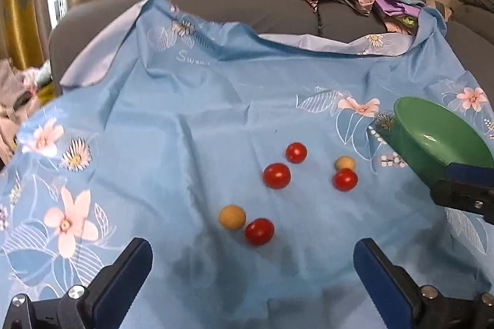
Before the grasp: does the red fruit at (275, 175) fit within a 2 cm grip aperture? Reply YES or NO. NO
Which lies at the greater depth: the green bowl at (430, 136) or the yellow-green fruit at (231, 217)? the green bowl
Measure the red fruit at (275, 175) to the green bowl at (430, 136), straight line. approx. 33.4 cm
Verify: width of the yellow-green fruit at (231, 217) > 1.1 cm? Reply YES or NO. YES
